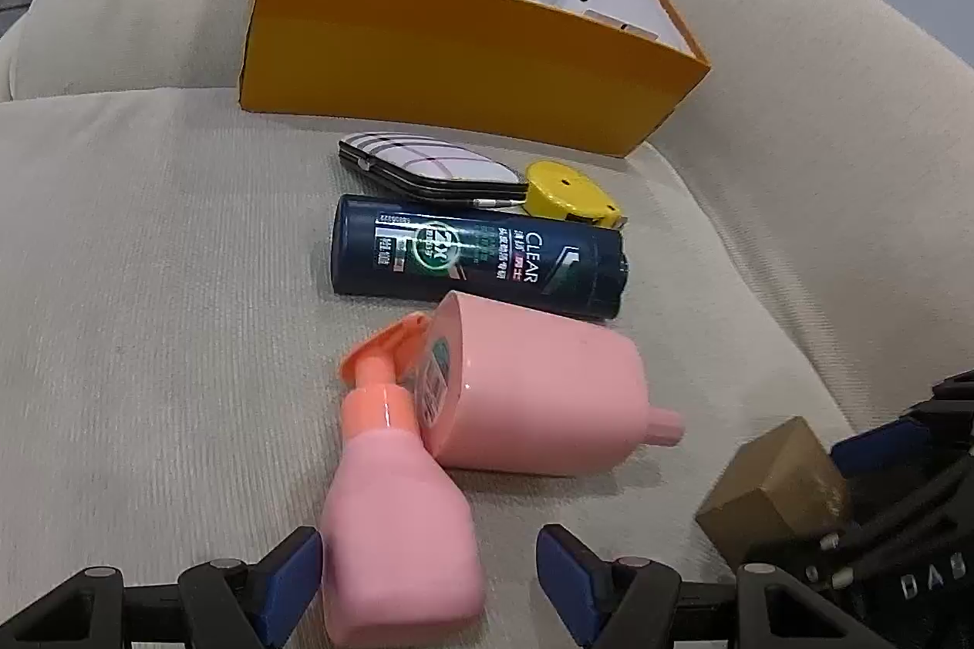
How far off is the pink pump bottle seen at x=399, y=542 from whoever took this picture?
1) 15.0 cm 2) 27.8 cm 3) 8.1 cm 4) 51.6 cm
1) 15.0 cm
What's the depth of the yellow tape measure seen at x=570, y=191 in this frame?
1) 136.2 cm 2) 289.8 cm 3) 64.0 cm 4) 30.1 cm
4) 30.1 cm
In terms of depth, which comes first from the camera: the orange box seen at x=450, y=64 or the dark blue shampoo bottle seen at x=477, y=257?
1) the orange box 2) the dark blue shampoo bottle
2) the dark blue shampoo bottle
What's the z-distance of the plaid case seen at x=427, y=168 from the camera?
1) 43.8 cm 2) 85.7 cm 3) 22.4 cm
3) 22.4 cm
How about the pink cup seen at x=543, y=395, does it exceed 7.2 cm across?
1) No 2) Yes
1) No
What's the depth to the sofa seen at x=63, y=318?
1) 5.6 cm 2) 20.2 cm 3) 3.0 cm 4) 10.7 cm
2) 20.2 cm
